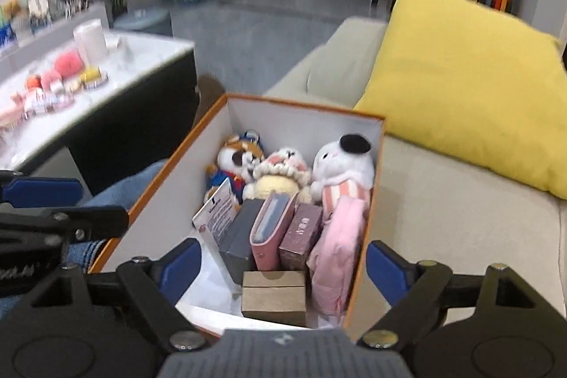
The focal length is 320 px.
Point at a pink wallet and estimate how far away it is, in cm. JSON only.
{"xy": [271, 235], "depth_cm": 28.1}
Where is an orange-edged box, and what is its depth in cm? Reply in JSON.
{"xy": [366, 221], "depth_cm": 28.5}
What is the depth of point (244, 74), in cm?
152.4
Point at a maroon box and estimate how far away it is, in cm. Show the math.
Location: (299, 235)
Endpoints: (286, 270), (315, 205)
Size in pixels = sqrt((315 - 286)^2 + (270 - 205)^2) = 71 px
Actual size: about 7.0 cm
Distance from the camera = focal length * actual size / size in pixels = 320 * 7.0 / 71 = 31.5 cm
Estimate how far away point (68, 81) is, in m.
0.689
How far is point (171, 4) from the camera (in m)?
2.423
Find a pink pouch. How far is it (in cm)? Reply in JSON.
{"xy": [337, 257], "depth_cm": 26.0}
